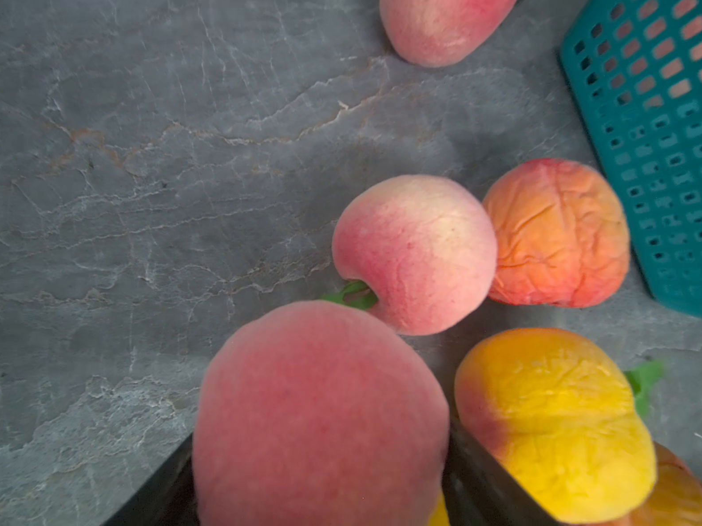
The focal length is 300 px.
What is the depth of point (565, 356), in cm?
13.0
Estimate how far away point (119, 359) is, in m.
0.16
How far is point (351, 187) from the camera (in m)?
0.18
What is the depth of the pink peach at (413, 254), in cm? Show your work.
Physical size ≈ 5.7 cm
Edge pixels: (371, 289), (478, 202)
Size in the image = sqrt((478 - 371)^2 + (289 - 202)^2) = 138 px
Depth = focal length * physical size / size in the image = 300 * 5.7 / 138 = 12.4 cm
